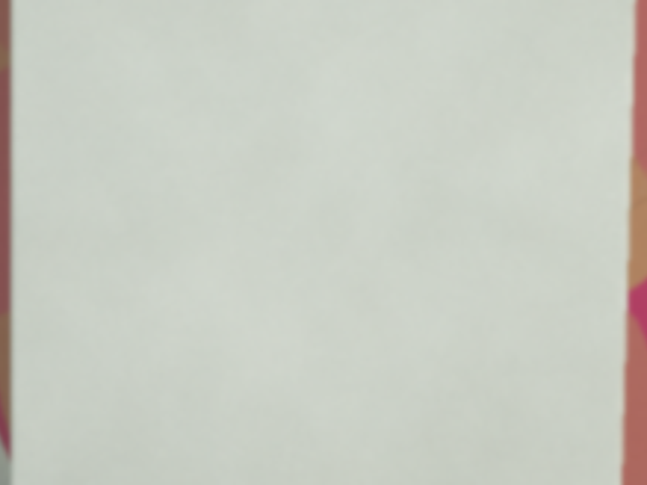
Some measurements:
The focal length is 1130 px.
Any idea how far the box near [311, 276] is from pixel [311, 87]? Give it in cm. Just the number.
3.8
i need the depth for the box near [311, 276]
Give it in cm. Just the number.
22.9
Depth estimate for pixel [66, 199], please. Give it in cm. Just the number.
23.4
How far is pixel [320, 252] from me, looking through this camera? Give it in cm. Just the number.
22.9
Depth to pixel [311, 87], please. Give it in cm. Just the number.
22.9
